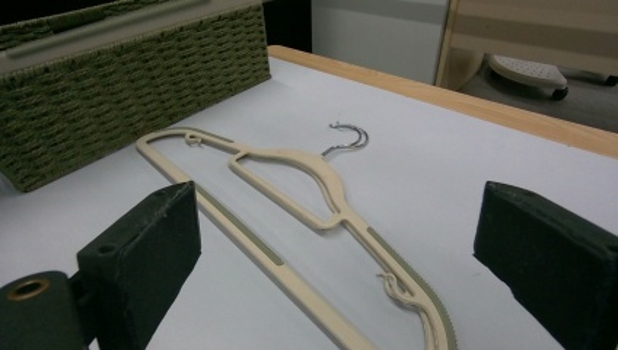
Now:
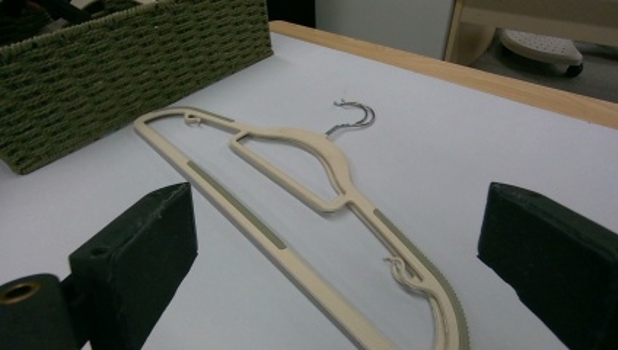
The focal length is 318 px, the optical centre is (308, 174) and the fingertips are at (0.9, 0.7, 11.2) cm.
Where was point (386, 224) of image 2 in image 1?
[379, 241]
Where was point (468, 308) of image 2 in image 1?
[457, 322]
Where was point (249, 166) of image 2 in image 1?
[248, 186]
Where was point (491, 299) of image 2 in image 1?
[478, 314]
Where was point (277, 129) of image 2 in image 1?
[275, 149]
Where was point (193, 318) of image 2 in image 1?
[191, 332]
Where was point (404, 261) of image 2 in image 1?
[396, 277]
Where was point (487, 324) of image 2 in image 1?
[475, 337]
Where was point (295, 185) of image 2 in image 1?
[292, 204]
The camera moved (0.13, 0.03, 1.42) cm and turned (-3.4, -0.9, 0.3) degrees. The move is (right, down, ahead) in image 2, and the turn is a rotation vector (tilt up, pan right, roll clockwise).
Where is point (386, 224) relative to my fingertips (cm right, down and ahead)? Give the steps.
In image 1: (379, 241)
Lens distortion: small
With the camera's turn undone = (379, 241) rotated by (3.4, 0.9, -0.3) degrees = (384, 221)
Shift in y = 221 - 224 = -3 px, too small to triangulate
Depth ≈ 25.6 cm
Right of the camera = (x - centre x) · depth / focal length = (386 - 308) · 25.6 / 318 = 6.3 cm
Down from the camera = (y - centre y) · depth / focal length = (224 - 174) · 25.6 / 318 = 4.0 cm
From the fingertips = (right, down, depth) - fingertips = (6.3, 4.0, 25.6) - (0.9, 0.7, 11.2) = (5.4, 3.3, 14.4) cm
Would the fingertips close on that exact spot? no
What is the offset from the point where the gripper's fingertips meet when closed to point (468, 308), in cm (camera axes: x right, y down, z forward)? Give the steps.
In image 1: (457, 322)
Lens distortion: small
With the camera's turn undone = (457, 322) rotated by (3.4, 0.9, -0.3) degrees = (460, 300)
Shift in x = 460 - 468 = -8 px, too small to triangulate
Depth ≈ 20.3 cm
Right of the camera = (x - centre x) · depth / focal length = (468 - 308) · 20.3 / 318 = 10.2 cm
Down from the camera = (y - centre y) · depth / focal length = (308 - 174) · 20.3 / 318 = 8.6 cm
From the fingertips = (right, down, depth) - fingertips = (10.2, 8.6, 20.3) - (0.9, 0.7, 11.2) = (9.3, 7.9, 9.1) cm
Would the fingertips close on that exact spot? no
